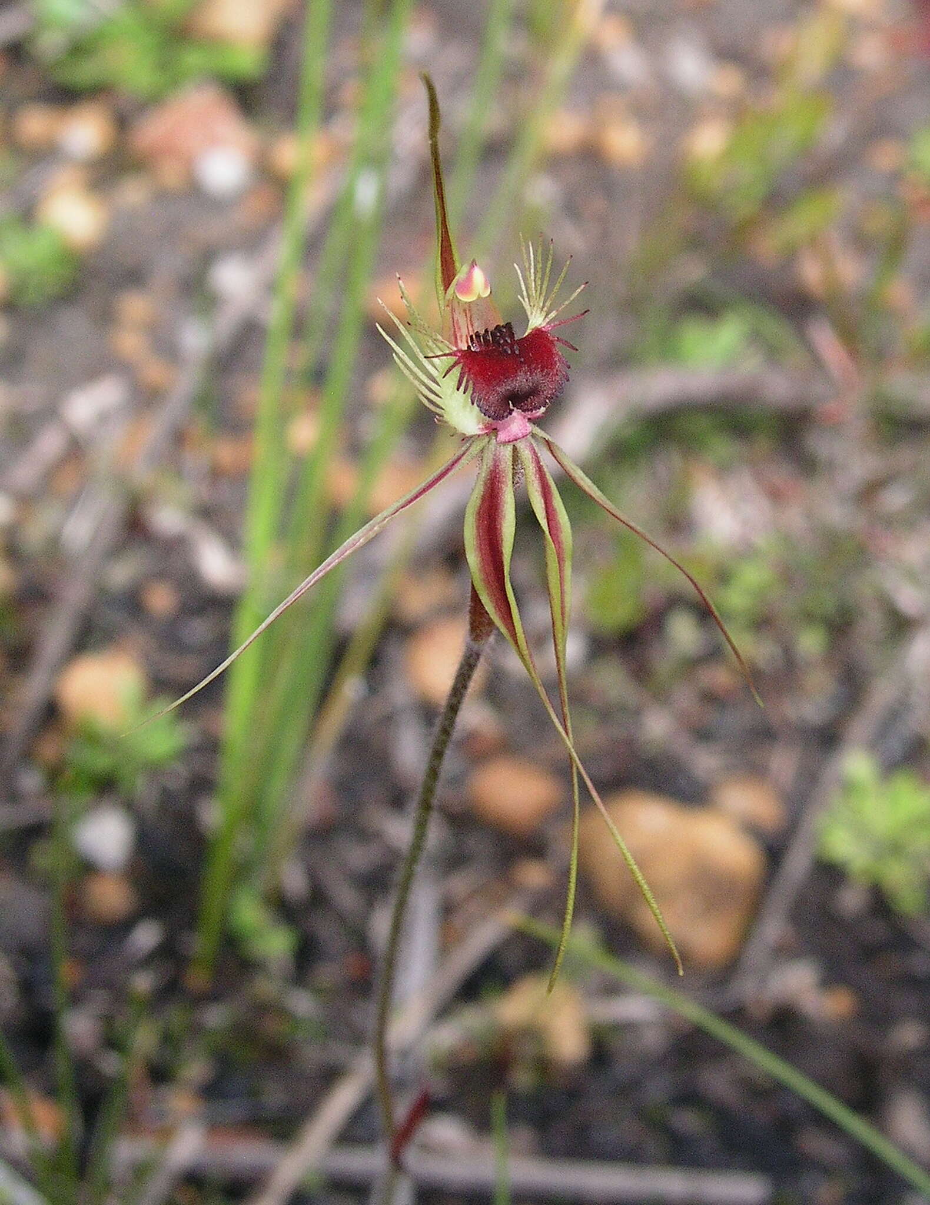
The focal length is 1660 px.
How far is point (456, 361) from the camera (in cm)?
20.4
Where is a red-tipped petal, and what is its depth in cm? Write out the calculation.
Position in the image: (504, 615)
Edge pixels: (482, 452), (678, 969)
Size in the image = √((678 − 482)² + (969 − 452)²) = 553 px
Real size ≈ 6.3 cm
Distance from the camera = focal length × real size / size in the image = 1660 × 6.3 / 553 = 18.9 cm
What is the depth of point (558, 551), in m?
0.193
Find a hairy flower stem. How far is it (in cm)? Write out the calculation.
Position in the image: (418, 848)
Edge pixels: (388, 1142), (475, 598)
Size in the image = √((475 − 388)² + (1142 − 598)²) = 551 px
Real size ≈ 7.1 cm
Distance from the camera = focal length × real size / size in the image = 1660 × 7.1 / 551 = 21.4 cm
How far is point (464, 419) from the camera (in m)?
0.206
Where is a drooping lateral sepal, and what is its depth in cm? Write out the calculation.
Position in the image: (560, 633)
Edge pixels: (531, 440), (550, 989)
Size in the image = √((550 − 531)² + (989 − 440)²) = 549 px
Real size ≈ 6.4 cm
Distance from the camera = focal length × real size / size in the image = 1660 × 6.4 / 549 = 19.4 cm
